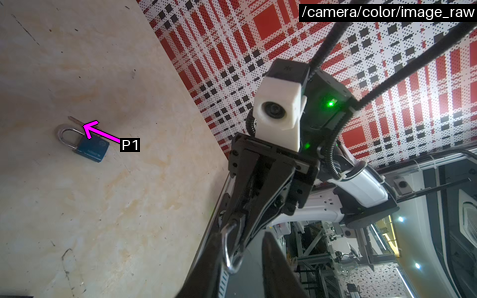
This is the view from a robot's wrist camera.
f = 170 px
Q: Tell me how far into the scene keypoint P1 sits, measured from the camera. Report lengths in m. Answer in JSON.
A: {"answer_m": 0.280}
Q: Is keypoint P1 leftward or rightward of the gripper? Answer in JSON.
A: {"answer": "left"}
